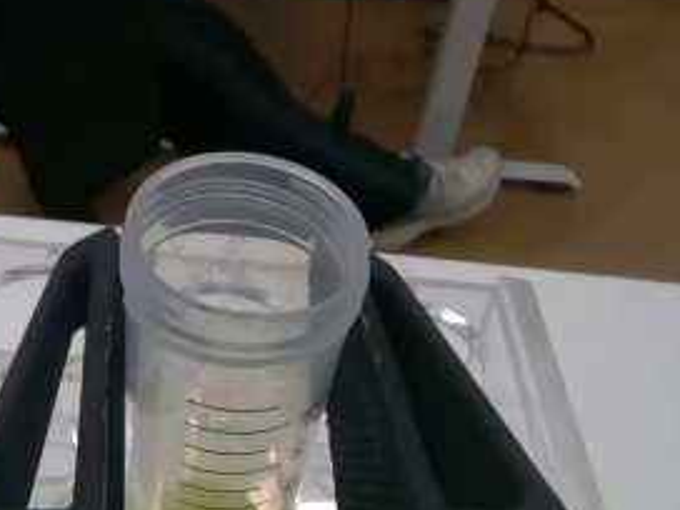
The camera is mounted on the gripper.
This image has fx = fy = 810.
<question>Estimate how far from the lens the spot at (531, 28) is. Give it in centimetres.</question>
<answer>233.9 cm from the camera.</answer>
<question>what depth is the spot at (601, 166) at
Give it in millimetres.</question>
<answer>Somewhere near 1821 mm.</answer>
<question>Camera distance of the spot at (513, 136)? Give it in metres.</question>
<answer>Depth: 1.879 m.</answer>
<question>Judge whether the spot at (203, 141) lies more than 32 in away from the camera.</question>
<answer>Yes</answer>
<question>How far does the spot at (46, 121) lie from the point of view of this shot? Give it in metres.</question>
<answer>About 0.811 m from the camera.</answer>
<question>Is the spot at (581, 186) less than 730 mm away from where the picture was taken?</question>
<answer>No</answer>
